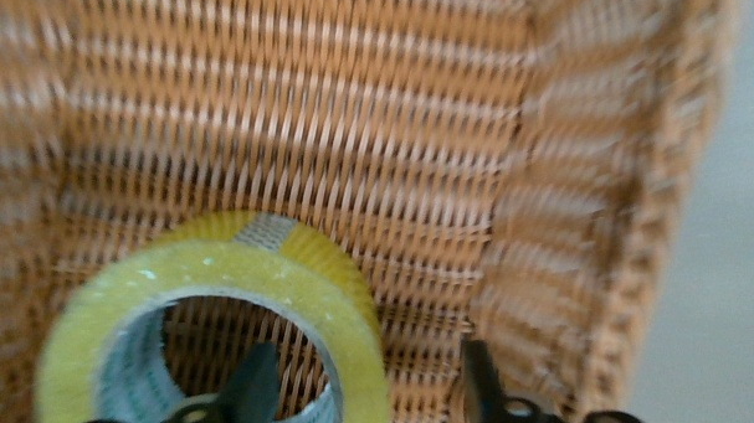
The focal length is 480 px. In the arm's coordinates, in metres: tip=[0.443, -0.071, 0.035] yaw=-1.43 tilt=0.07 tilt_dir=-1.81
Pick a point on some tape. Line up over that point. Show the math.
Tape: pixel (103, 369)
Going straight down, the gripper lands at: (369, 362)
Offset right in the image ≈ -0.084 m
Offset up in the image ≈ 0.004 m
Image right, in the arm's axes = (cos(yaw), sin(yaw)) = (cos(-1.43), sin(-1.43)) = (0.140, -0.990)
Image up, in the arm's axes = (-sin(yaw), cos(yaw)) = (0.990, 0.140)
Move = offset right × image right + offset up × image up = -0.084 × (0.140, -0.990) + 0.004 × (0.990, 0.140) = (-0.008, 0.084) m
New position = tip + move = (0.443, -0.071) + (-0.008, 0.084) = (0.435, 0.013) m
Distance to move = √((-0.008)² + 0.084²) = 0.084 m
Lined up before the move (within 0.02 m)? 0.084 ≥ 0.02, so no
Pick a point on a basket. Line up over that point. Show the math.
Basket: pixel (462, 80)
Going straight down, the gripper lands at: (369, 362)
Offset right in the image ≈ 0.040 m
Offset up in the image ≈ 0.096 m
Image right, in the arm's axes = (cos(yaw), sin(yaw)) = (cos(-1.43), sin(-1.43)) = (0.140, -0.990)
Image up, in the arm's axes = (-sin(yaw), cos(yaw)) = (0.990, 0.140)
Move = offset right × image right + offset up × image up = 0.040 × (0.140, -0.990) + 0.096 × (0.990, 0.140) = (0.101, -0.026) m
New position = tip + move = (0.443, -0.071) + (0.101, -0.026) = (0.544, -0.097) m
Distance to move = √(0.101² + (-0.026)²) = 0.104 m
Lined up before the move (within 0.02 m)? 0.104 ≥ 0.02, so no
